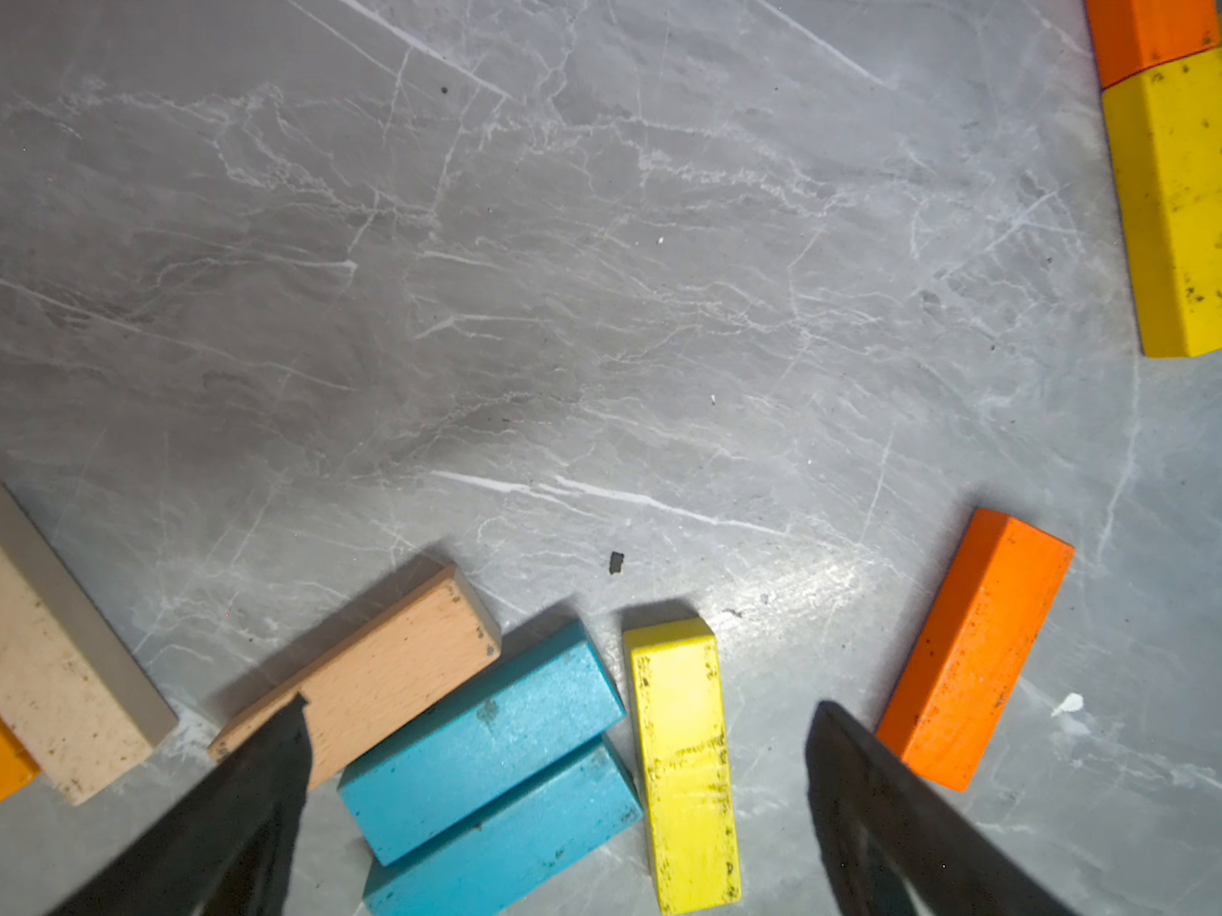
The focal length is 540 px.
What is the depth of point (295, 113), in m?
0.166
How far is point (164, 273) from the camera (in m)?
0.166
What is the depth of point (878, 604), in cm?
19.8
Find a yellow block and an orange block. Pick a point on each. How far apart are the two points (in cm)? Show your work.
Yellow block: at (674, 659), depth ≈ 17.6 cm
Orange block: at (1009, 567), depth ≈ 18.5 cm
Offset in the image plane ≈ 11.9 cm
Depth offset = 18.5 - 17.6 = 0.9 cm
Total distance = sqrt(offset in the image plane^2 + depth offset^2) = sqrt(11.9^2 + 0.9^2) = 11.9 cm
